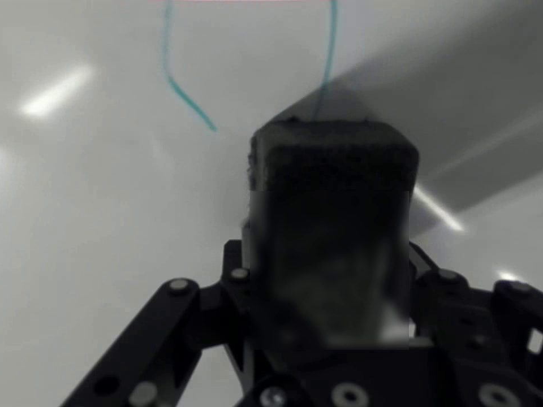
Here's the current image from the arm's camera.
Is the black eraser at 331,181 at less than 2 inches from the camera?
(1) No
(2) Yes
1
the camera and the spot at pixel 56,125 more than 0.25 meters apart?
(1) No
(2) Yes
1
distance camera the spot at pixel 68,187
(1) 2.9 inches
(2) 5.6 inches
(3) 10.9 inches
2
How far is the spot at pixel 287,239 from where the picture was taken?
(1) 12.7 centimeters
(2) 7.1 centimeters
1
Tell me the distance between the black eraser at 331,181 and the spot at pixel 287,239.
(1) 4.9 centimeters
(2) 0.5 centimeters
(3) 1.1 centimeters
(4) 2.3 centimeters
4
